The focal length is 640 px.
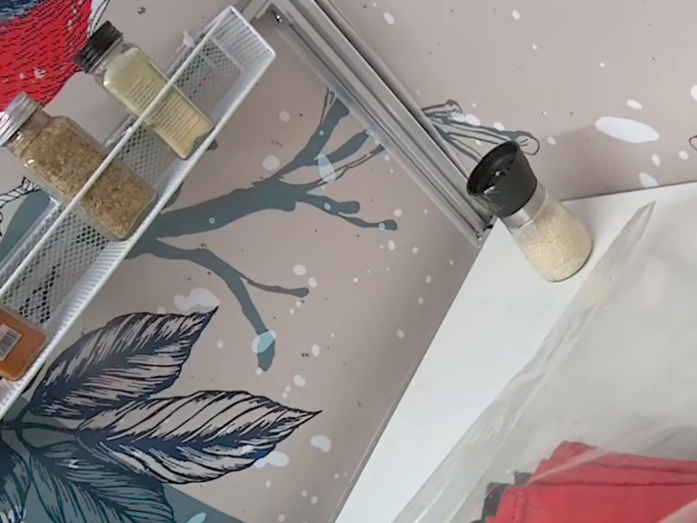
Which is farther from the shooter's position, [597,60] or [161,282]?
[161,282]

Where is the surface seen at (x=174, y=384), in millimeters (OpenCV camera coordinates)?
(-174, 123, 700)

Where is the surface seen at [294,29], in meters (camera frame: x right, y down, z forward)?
(-0.050, -0.232, 0.759)

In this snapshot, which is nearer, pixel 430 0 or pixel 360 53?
pixel 430 0

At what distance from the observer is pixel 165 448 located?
2.271 ft

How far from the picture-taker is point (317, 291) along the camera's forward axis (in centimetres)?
78.1

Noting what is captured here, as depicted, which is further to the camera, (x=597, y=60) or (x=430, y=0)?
(x=430, y=0)

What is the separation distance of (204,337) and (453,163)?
370 millimetres

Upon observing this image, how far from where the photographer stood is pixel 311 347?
77.4cm

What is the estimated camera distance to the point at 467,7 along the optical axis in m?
0.65

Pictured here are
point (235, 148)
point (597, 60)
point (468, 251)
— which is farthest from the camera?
point (468, 251)

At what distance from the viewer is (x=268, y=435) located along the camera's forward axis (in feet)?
2.43

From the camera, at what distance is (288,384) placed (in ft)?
2.48

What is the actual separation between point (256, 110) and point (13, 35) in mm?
220

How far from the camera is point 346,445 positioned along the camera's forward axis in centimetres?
78.6

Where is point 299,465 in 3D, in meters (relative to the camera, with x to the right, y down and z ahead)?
(-0.054, 0.226, 0.757)

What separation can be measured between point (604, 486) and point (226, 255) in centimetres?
48.6

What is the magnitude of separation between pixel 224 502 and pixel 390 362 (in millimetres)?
254

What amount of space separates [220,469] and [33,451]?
17.4 cm

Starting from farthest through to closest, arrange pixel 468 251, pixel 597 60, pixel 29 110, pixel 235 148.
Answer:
pixel 468 251
pixel 235 148
pixel 597 60
pixel 29 110

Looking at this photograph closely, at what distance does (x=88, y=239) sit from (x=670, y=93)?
0.53 meters

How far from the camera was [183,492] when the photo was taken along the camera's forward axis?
696 mm

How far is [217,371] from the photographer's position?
2.367 feet
